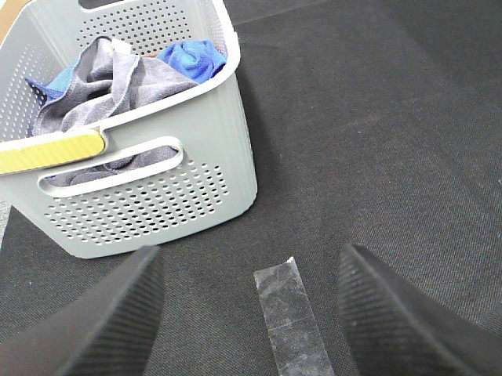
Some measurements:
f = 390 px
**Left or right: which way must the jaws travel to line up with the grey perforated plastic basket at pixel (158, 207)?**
Left.

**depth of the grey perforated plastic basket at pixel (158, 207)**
Around 15.4in.

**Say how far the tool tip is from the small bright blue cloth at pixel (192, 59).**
Around 17.2in.

